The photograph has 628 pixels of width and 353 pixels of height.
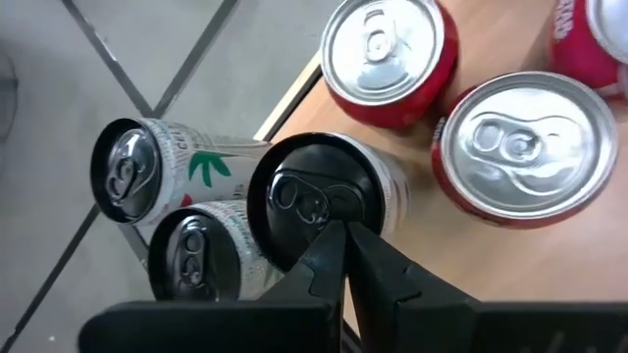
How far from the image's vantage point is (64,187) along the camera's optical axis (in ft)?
6.50

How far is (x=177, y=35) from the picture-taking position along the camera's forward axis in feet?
5.11

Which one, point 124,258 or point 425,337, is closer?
point 425,337

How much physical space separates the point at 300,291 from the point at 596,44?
0.13 m

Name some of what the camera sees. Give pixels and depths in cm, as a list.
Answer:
- black-topped can [314,196]: 11.4 cm

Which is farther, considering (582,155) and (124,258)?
(124,258)

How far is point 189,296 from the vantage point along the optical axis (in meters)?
0.14

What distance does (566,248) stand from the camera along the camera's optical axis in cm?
24.3

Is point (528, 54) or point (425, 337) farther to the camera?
point (528, 54)

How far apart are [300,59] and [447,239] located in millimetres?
1164

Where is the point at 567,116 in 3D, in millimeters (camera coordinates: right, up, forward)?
(86, 22, 108)

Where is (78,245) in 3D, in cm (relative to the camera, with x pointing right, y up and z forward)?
(-145.3, -40.6, 192.3)

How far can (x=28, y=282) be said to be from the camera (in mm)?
2158

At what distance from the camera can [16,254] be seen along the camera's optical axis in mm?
2223

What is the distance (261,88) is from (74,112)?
139.2 cm

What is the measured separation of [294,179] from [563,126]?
0.313 feet

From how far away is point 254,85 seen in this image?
136.0 cm

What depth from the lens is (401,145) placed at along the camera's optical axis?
0.825 ft
